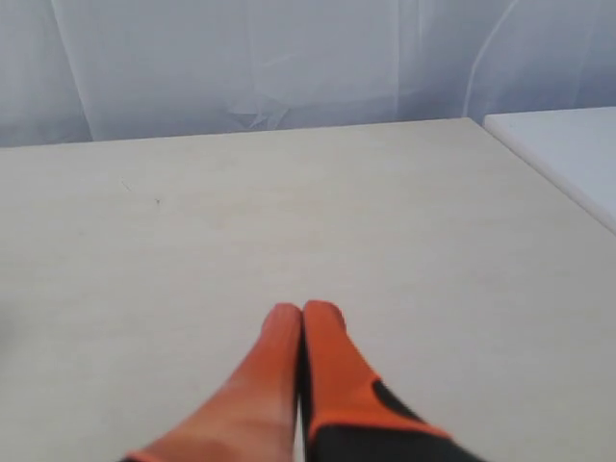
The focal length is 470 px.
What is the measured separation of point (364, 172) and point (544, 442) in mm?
342

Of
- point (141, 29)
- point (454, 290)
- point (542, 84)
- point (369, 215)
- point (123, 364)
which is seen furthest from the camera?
point (542, 84)

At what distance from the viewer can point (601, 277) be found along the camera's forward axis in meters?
0.402

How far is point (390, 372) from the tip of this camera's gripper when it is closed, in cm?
21.7

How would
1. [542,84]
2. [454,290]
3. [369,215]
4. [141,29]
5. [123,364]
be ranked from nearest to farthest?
1. [123,364]
2. [454,290]
3. [369,215]
4. [141,29]
5. [542,84]

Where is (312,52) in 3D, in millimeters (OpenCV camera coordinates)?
(7, -225, 674)

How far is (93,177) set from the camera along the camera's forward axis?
1.816ft

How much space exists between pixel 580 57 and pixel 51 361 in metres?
0.779

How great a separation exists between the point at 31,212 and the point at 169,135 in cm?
27.6

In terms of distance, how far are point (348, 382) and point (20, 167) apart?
612 millimetres

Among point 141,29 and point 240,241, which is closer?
point 240,241

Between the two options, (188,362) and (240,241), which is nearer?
(188,362)

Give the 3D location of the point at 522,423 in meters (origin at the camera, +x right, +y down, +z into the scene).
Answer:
(0.129, 0.128, 0.288)

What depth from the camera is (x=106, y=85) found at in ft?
2.212

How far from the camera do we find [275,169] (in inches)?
22.42

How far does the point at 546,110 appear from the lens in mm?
765

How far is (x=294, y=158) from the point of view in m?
0.594

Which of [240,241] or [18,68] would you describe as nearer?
[240,241]

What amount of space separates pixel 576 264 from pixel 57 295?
434mm

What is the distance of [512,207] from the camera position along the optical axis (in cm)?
49.3

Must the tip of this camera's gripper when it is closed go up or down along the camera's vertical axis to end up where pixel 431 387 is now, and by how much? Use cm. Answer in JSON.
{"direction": "down", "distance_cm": 8.2}

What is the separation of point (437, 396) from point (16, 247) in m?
0.376

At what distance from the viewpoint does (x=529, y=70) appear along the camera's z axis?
2.374 ft

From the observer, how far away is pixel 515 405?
298 mm

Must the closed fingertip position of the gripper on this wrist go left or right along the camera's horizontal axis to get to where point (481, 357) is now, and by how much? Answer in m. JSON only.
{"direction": "right", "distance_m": 0.121}

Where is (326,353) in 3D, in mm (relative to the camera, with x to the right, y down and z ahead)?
(4, 27, 89)

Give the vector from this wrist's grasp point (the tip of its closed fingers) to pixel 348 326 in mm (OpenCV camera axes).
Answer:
(31, 53, 229)
